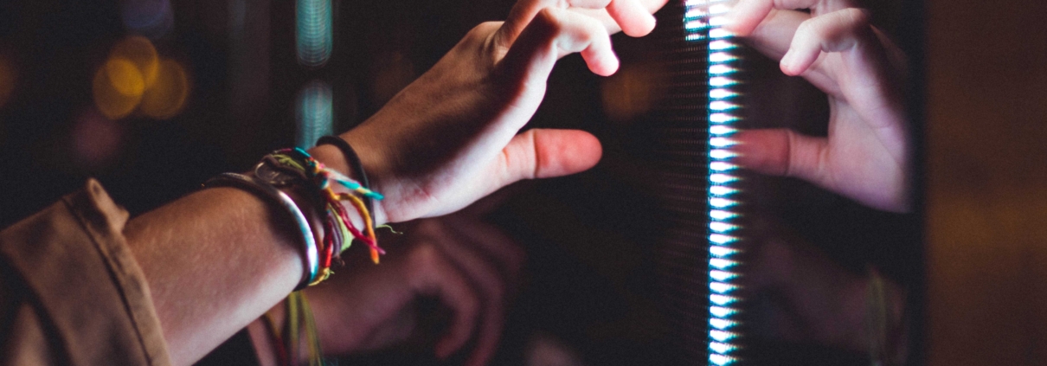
Actual length of the friendship bracelet seen at (289, 209), please.
A. 22.7cm
B. 12.0cm
C. 6.3cm
D. 3.3cm
C
Distance of the friendship bracelet seen at (289, 209) from the lens?
A. 16.3cm
B. 29.5cm
B
